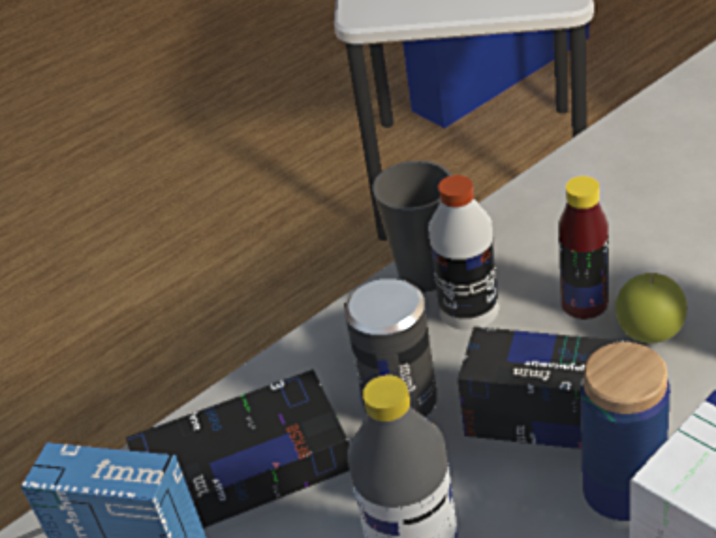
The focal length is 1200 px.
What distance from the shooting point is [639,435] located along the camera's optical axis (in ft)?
2.837

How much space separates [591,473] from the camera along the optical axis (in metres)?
0.918

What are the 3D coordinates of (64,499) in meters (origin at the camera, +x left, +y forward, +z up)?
(0.191, 0.824, -0.152)

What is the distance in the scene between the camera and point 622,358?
877 mm

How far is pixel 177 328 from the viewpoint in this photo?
7.234 ft

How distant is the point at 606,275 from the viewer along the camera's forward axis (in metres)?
1.093

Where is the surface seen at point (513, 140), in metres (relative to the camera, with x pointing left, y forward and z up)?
(-0.328, 2.503, 0.271)

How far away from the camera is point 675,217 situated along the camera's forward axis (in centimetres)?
121.0

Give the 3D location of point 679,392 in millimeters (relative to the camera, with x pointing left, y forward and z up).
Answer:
(-284, 1031, -109)

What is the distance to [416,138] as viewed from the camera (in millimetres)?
2553

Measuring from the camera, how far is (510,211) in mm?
1254

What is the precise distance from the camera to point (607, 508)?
3.047 feet

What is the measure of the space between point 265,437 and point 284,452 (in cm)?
2.5
